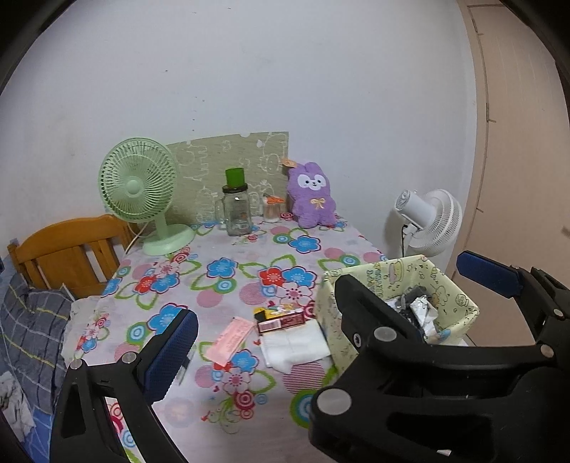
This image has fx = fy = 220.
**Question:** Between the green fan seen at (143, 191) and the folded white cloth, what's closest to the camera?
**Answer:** The folded white cloth

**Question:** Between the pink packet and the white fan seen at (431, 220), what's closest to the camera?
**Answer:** The pink packet

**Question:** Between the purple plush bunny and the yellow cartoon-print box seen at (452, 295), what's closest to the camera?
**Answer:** The yellow cartoon-print box

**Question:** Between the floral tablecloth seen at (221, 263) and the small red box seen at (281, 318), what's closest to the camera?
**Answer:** The small red box

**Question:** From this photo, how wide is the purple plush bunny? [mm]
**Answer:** ~137 mm

